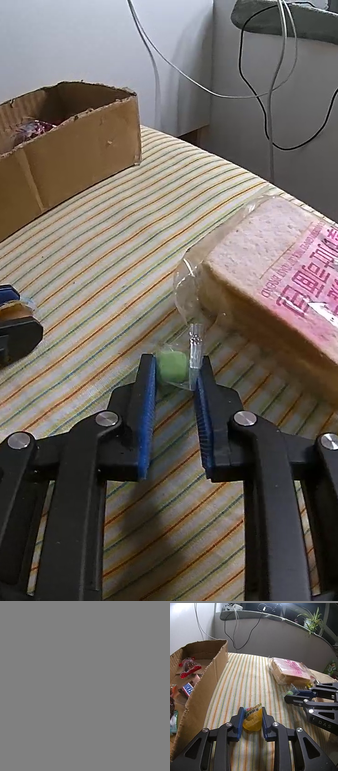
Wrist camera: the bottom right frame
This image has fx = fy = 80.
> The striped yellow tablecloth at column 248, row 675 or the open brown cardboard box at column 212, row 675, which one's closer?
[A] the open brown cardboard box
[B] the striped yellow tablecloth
A
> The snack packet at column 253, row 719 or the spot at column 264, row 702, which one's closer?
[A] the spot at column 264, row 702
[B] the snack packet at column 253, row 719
B
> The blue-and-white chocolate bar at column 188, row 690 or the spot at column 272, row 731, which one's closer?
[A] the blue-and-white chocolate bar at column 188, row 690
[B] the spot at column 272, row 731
B
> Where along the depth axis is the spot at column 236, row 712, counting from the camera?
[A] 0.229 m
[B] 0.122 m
B
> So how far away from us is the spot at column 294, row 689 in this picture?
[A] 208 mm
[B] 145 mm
B
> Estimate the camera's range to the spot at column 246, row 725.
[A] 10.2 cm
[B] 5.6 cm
A
